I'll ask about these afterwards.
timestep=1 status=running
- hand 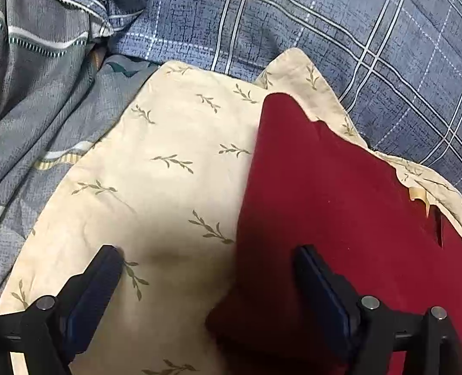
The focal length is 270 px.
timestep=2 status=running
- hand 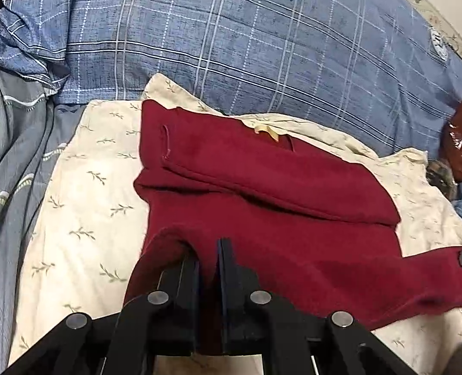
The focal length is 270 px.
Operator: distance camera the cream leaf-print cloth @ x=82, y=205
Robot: about 230 mm
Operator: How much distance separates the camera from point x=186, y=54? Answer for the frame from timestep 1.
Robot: about 248 mm
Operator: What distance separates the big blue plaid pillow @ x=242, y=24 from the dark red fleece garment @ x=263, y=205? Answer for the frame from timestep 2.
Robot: about 330 mm
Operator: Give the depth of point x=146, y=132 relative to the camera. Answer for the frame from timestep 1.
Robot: about 171 mm
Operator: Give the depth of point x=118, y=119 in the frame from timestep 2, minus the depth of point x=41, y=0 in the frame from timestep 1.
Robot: 212 mm
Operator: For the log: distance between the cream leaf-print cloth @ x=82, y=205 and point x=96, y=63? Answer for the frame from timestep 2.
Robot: about 280 mm
